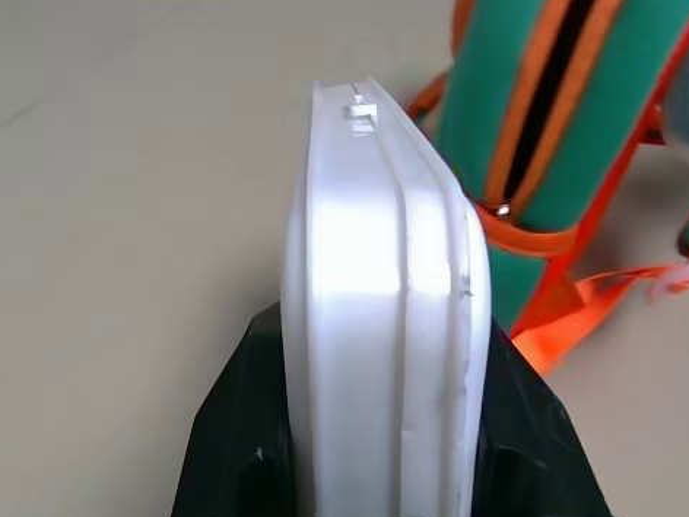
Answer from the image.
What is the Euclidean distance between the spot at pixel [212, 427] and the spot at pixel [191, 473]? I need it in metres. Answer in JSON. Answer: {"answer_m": 0.008}
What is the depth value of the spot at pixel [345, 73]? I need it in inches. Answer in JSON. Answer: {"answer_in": 20.7}
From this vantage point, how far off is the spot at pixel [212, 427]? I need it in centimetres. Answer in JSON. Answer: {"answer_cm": 7.6}
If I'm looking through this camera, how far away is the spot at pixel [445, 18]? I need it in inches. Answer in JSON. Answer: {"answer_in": 25.7}
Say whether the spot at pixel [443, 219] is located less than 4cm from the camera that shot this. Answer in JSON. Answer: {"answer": false}
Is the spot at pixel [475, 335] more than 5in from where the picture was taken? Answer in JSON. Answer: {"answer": false}
